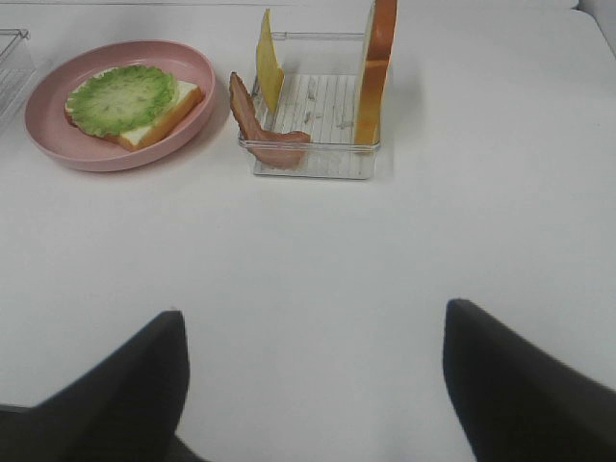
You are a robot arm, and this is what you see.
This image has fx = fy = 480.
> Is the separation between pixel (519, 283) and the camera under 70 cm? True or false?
true
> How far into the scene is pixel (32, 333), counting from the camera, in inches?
15.1 in
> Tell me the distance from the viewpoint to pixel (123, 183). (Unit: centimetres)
48.2 cm
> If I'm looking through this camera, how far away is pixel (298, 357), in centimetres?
36.0 cm
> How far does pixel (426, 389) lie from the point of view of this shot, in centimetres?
34.0 cm
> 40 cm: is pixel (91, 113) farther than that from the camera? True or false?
true
